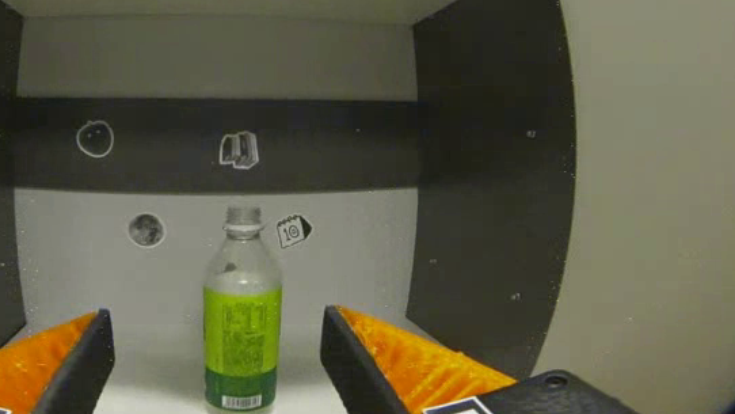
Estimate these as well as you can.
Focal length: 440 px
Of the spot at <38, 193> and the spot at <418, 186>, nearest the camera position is the spot at <38, 193>.
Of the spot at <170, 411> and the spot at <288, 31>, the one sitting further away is the spot at <288, 31>.
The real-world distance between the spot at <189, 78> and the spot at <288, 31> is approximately 124 millimeters.
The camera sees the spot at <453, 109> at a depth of 439 millimeters.
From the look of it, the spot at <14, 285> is 342 millimeters from the camera.
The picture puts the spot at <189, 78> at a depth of 390 millimeters.
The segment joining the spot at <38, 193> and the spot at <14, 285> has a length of 124 millimeters.
